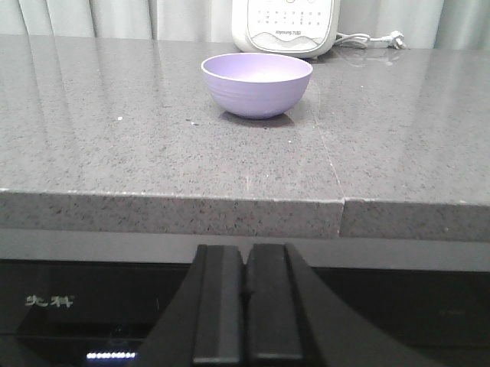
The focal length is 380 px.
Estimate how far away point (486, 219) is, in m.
0.324
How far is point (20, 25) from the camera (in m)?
0.874
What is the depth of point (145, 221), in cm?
32.7
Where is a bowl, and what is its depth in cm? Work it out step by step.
Position in the image: (256, 86)
Endpoints: (207, 86), (306, 86)
Apparent span = 306 - 207 = 99 px
Actual span: about 11.3 cm
Distance = focal length * actual span / apparent span = 380 * 11.3 / 99 = 43.4 cm
